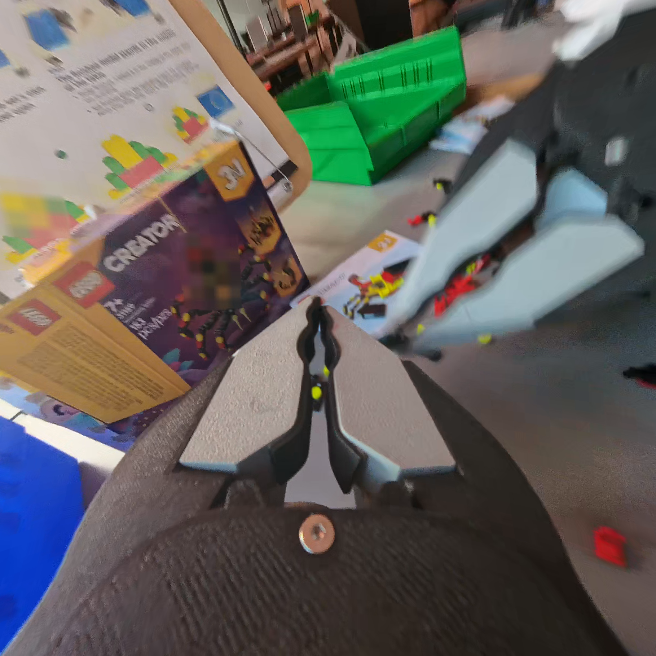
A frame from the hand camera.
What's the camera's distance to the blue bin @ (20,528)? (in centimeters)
15.5 cm
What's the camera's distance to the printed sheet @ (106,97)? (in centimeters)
24.6 cm
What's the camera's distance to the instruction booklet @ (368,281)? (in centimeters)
27.8 cm
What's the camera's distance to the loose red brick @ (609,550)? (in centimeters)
11.7 cm
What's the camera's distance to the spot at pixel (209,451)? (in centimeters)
6.6 cm
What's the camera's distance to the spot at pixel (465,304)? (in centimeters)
13.4 cm
